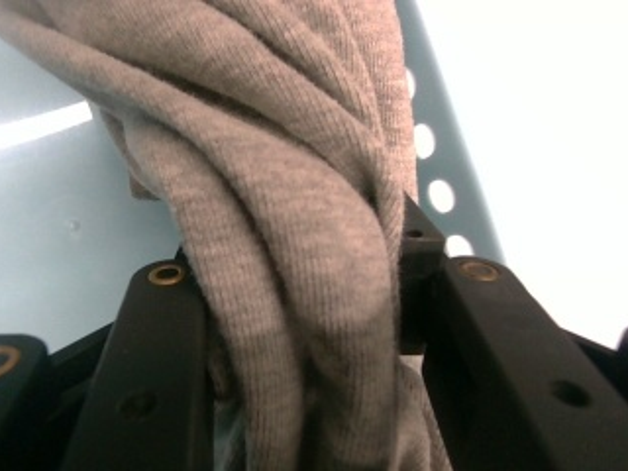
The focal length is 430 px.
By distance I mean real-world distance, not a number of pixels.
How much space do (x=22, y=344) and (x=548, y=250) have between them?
0.213 m

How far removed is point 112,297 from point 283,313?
101 millimetres

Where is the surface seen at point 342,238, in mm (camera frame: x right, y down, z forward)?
(5, 1, 73)

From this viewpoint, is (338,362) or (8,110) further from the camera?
(8,110)

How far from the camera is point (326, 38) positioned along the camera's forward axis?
8.1 cm

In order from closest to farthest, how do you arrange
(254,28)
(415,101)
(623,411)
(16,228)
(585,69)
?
(623,411) < (254,28) < (16,228) < (415,101) < (585,69)

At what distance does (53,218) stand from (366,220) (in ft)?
0.400

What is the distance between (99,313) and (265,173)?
0.108 metres

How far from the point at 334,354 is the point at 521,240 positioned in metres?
0.160

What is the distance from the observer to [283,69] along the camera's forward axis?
0.248 feet

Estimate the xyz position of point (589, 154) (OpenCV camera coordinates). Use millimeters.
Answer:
(134, -40, 218)

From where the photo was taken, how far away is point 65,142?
14.6cm

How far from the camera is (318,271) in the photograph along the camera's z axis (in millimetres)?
71

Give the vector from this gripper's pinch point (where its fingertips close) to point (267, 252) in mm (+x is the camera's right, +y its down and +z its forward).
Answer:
(-4, 7, -33)

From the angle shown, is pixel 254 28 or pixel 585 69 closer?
pixel 254 28

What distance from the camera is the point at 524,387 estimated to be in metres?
0.056

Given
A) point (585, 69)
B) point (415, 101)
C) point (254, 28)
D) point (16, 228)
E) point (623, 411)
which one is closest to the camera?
point (623, 411)

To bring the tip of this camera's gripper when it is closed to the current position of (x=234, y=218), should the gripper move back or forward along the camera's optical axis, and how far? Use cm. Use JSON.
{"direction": "back", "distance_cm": 3.4}

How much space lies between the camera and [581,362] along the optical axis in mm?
61

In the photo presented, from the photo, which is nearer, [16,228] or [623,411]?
[623,411]

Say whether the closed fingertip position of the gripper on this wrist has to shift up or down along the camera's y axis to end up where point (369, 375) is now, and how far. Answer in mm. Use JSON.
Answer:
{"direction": "down", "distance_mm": 29}

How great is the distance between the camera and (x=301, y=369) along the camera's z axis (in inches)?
2.99

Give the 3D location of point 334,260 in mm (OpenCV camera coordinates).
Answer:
(3, 4, 71)

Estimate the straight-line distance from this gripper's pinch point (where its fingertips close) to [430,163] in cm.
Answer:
10.3

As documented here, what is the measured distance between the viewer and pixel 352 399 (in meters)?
0.074

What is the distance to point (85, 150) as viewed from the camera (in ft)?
0.485

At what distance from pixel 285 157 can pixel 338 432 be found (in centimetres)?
5.0
